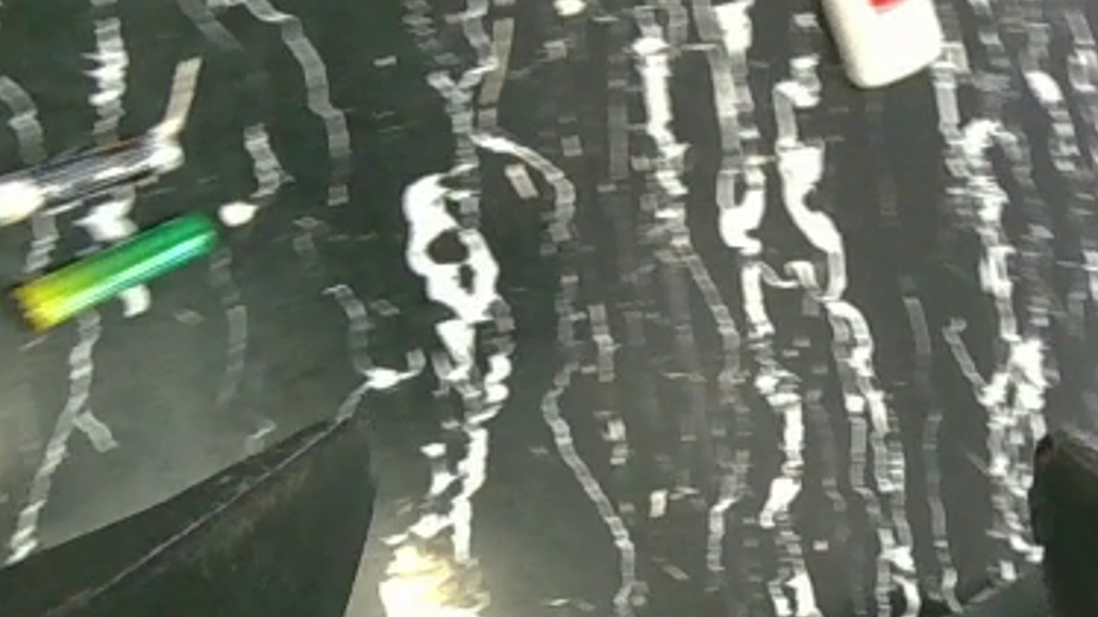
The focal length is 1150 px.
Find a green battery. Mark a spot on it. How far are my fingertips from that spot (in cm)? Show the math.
Where the fingertips would meet: pixel (694, 447), depth ≈ 14.9 cm
Green battery: pixel (95, 280), depth ≈ 25.4 cm
Ahead = object depth - fingertip depth = 25.4 - 14.9 = 10.5 cm
Right of the fingertips ≈ -13.5 cm
Down from the fingertips ≈ -2.3 cm
Total distance = √(ahead² + right² + down²) = √(10.5² + (-13.5)² + (-2.3)²) = 17.3 cm
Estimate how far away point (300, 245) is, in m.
0.30
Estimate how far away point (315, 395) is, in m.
0.30
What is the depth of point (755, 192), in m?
0.43
